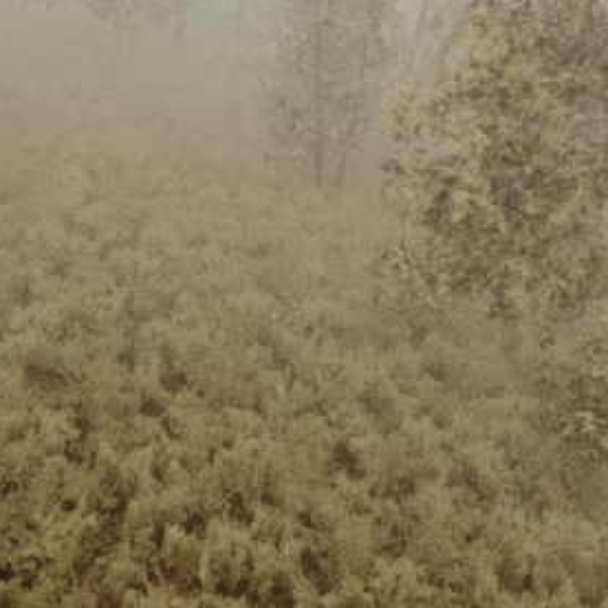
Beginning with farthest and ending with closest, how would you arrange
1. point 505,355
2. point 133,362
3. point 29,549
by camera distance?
point 505,355 → point 133,362 → point 29,549

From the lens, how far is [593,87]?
5.94 meters

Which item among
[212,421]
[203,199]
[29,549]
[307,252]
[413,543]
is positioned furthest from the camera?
[203,199]

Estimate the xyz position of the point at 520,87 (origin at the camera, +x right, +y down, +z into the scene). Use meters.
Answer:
(1.88, -1.94, 6.29)

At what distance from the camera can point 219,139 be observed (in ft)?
48.2

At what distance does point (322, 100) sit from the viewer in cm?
1279

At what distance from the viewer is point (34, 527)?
599cm

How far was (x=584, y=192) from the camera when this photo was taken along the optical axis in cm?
700

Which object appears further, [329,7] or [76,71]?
[76,71]

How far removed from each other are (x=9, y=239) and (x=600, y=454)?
766cm

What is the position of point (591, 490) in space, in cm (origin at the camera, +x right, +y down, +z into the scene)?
(266, 170, 729)

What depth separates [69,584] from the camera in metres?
5.63

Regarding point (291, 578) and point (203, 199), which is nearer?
point (291, 578)

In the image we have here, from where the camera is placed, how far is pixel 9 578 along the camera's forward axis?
18.2ft

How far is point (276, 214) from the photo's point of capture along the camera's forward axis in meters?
11.3

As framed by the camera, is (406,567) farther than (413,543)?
No

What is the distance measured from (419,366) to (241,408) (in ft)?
7.37

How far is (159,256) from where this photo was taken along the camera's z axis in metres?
9.07

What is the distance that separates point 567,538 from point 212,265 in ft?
18.4

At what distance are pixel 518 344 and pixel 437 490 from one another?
3945mm

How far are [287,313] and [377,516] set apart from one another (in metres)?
3.50

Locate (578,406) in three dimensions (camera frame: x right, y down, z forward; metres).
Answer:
(2.57, 0.93, 7.27)

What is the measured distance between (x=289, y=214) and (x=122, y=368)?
16.7ft
